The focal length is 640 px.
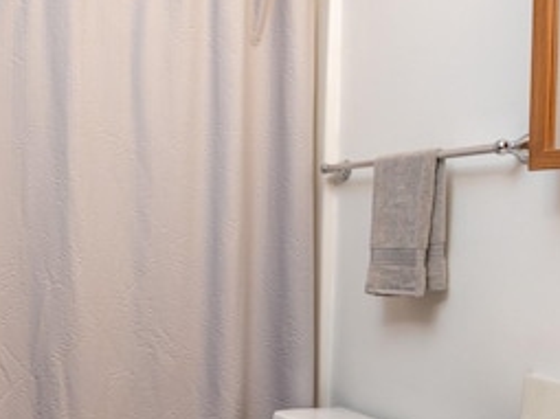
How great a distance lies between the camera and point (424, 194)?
1.55 meters

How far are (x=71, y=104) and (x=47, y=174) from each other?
202mm

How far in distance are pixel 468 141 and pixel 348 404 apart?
2.60 feet

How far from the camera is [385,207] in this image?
5.34ft

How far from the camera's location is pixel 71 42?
1698mm

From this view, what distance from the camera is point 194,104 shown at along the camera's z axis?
1.86 m

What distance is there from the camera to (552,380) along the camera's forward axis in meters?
1.29

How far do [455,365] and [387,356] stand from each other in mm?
235

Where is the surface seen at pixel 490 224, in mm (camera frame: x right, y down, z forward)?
(412, 40, 1471)

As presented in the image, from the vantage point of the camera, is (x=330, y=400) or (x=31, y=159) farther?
(x=330, y=400)

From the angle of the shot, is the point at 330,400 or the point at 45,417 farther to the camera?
the point at 330,400

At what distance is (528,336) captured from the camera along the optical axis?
1.37 meters

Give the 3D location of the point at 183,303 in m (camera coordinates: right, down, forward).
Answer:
(-0.28, 0.27, 1.82)

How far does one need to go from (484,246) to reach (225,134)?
76 cm

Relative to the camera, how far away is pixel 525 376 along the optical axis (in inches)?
53.0

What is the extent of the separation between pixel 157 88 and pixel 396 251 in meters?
0.79

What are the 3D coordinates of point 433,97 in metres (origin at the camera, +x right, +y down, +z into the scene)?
(0.33, -0.25, 1.63)

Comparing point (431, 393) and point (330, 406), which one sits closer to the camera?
point (431, 393)

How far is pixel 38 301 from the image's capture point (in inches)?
64.2

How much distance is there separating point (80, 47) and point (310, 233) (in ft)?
2.80

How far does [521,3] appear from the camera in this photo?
1.43 meters
